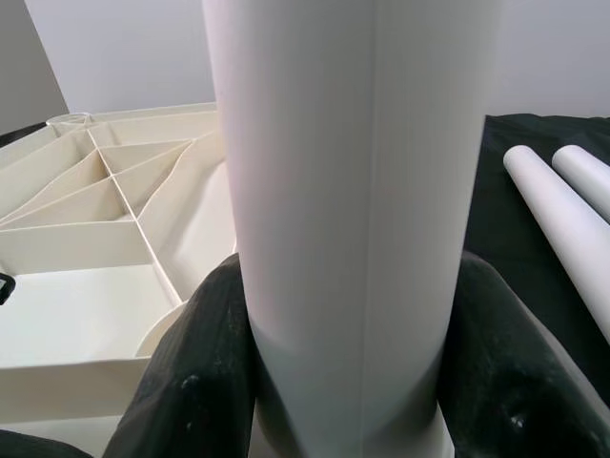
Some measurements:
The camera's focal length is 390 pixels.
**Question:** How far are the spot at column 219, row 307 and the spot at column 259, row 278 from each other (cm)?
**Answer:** Just about 0.8 centimeters.

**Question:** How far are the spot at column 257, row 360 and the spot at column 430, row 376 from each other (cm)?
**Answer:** Just about 2.9 centimeters.

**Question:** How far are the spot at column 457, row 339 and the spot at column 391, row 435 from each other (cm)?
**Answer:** Just about 2.1 centimeters.

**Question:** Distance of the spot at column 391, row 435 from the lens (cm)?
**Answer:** Around 6.6 centimeters.

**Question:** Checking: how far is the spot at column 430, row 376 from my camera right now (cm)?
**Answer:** About 6.4 centimeters from the camera.

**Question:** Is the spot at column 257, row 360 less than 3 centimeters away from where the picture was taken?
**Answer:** no

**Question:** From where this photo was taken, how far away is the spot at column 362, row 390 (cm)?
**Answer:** Roughly 6.1 centimeters from the viewpoint.

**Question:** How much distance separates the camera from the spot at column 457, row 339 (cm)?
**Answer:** It's roughly 6.1 centimeters from the lens.

